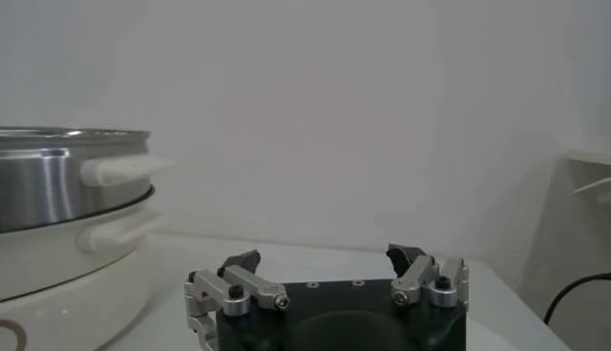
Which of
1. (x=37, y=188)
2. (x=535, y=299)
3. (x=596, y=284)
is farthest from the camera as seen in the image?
(x=535, y=299)

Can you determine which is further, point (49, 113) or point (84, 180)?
point (49, 113)

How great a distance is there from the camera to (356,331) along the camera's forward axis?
0.127m

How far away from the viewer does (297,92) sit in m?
0.567

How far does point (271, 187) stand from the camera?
2.010ft

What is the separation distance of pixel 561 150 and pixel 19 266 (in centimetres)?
71.5

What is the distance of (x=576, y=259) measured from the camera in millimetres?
545

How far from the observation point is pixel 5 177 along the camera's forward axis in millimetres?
239

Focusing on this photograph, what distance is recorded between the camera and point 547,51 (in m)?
0.490

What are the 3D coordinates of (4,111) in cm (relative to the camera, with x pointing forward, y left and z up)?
(67.2, 65.4, 15.2)

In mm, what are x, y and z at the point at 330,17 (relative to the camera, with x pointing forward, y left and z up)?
(531, -39, 278)

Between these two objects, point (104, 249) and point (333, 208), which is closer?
point (104, 249)

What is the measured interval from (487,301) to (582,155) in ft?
0.889

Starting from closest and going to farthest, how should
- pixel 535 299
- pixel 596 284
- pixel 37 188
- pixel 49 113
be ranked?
pixel 37 188
pixel 596 284
pixel 535 299
pixel 49 113

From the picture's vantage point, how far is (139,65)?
60.9cm

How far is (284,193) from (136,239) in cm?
30.4

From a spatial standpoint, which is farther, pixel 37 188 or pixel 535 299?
pixel 535 299

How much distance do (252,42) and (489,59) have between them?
1.316 ft

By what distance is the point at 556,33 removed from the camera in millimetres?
484

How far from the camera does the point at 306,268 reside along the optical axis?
0.533m

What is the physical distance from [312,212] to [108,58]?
50.5 centimetres

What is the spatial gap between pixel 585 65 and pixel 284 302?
609 millimetres

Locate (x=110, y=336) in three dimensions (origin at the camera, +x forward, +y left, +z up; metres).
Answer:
(0.324, 0.206, -0.161)
